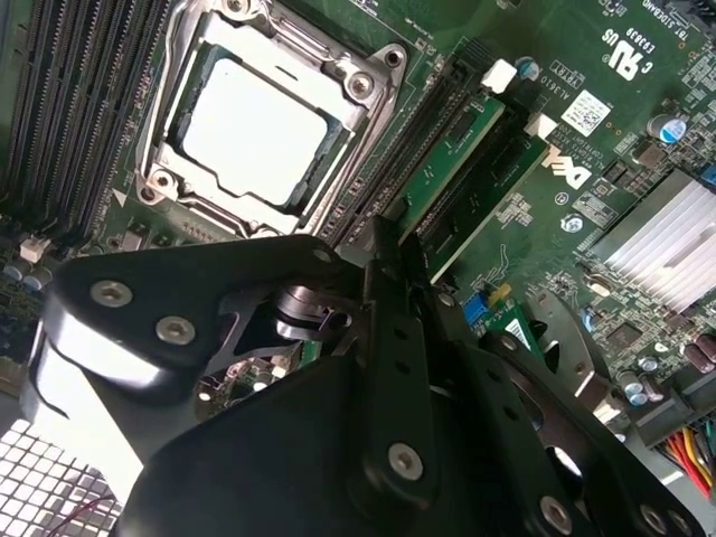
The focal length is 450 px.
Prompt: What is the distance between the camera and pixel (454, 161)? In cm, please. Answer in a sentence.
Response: In camera coordinates, pixel (454, 161) has a depth of 14.7 cm.

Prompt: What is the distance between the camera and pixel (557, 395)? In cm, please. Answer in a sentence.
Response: In camera coordinates, pixel (557, 395) has a depth of 10.8 cm.

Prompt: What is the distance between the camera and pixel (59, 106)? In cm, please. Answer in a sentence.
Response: In camera coordinates, pixel (59, 106) has a depth of 16.2 cm.

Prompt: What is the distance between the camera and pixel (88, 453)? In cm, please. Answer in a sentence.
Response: In camera coordinates, pixel (88, 453) has a depth of 7.6 cm.

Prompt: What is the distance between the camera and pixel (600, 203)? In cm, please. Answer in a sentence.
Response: In camera coordinates, pixel (600, 203) has a depth of 17.0 cm.

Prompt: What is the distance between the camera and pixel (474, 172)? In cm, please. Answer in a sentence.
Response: In camera coordinates, pixel (474, 172) has a depth of 16.3 cm.

